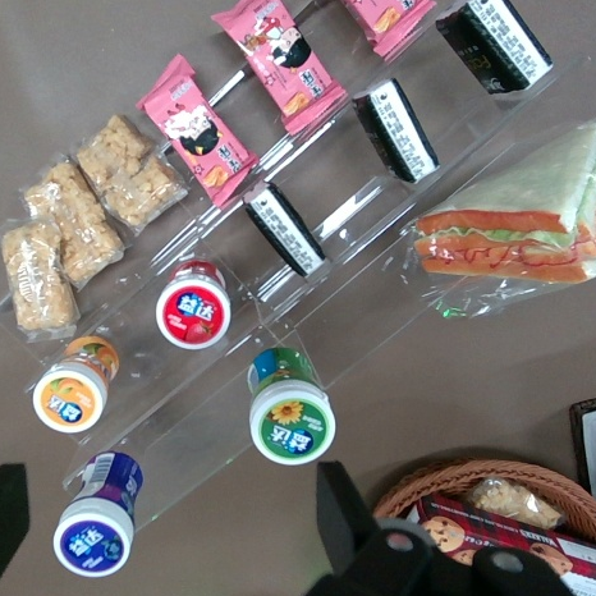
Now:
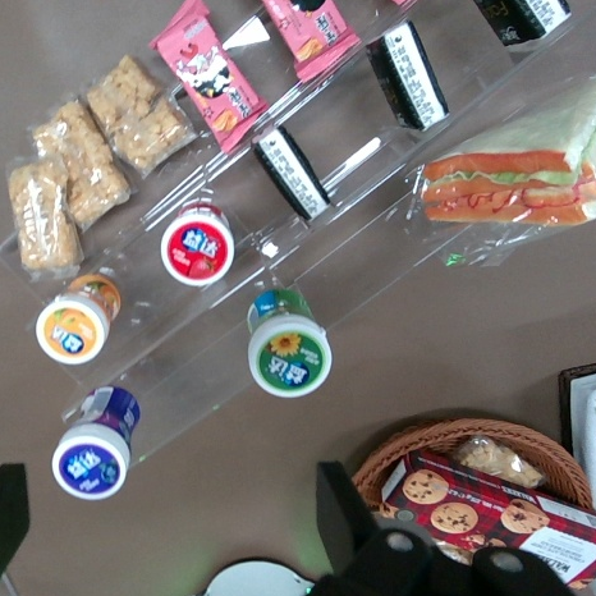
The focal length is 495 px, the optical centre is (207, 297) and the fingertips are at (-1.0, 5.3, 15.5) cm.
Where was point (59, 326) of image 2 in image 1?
[56, 396]
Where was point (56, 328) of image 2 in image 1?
[54, 398]
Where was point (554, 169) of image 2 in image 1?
[550, 230]
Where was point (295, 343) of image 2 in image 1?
[297, 410]
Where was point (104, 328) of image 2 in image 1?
[102, 394]
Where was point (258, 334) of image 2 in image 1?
[259, 401]
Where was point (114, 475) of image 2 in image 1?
[118, 551]
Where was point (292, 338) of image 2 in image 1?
[293, 406]
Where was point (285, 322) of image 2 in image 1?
[286, 390]
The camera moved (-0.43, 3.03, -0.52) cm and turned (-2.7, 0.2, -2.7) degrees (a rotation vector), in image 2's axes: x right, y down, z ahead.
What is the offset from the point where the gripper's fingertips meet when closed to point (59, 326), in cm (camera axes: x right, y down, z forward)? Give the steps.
Same point in image 1: (56, 396)
Lens distortion: small
Corrected for the turn = (56, 396) rotated by (2.7, -0.2, 2.7) degrees = (51, 365)
Shift in y = 365 - 326 = 39 px
Pixels from centre = 365 - 297 = 68 px
Depth = (focal length * move down - pixels from centre * move ahead) / shift = (495 * 3.03 - 68 * (-0.52)) / 39 = (1499.85 - (-35.36)) / 39 = 1535.21 / 39 = 39.4 cm
Right of the camera = (x - centre x) * depth / focal length = (59 - 207) * 39.4 / 495 = -11.8 cm
Down from the camera = (y - centre y) * depth / focal length = (326 - 297) * 39.4 / 495 = 2.3 cm
Offset = (right, down, depth) - fingertips = (-11.8, 2.3, 39.4) - (-1.0, 5.3, 15.5) = (-10.8, -3.0, 23.9) cm
Between the fingers? no
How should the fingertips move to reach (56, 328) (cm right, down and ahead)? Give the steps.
Same point in image 1: (54, 398)
Lens distortion: small
Corrected for the turn = (54, 398) rotated by (2.7, -0.2, 2.7) degrees = (49, 367)
Shift in y = 367 - 328 = 39 px
Pixels from centre = 367 - 297 = 70 px
Depth = (focal length * move down - pixels from centre * move ahead) / shift = (495 * 3.03 - 70 * (-0.52)) / 39 = (1499.85 - (-36.4)) / 39 = 1536.25 / 39 = 39.4 cm
Right of the camera = (x - centre x) * depth / focal length = (56 - 207) * 39.4 / 495 = -12.0 cm
Down from the camera = (y - centre y) * depth / focal length = (328 - 297) * 39.4 / 495 = 2.5 cm
Offset = (right, down, depth) - fingertips = (-12.0, 2.5, 39.4) - (-1.0, 5.3, 15.5) = (-11.0, -2.8, 23.9) cm
Between the fingers? no
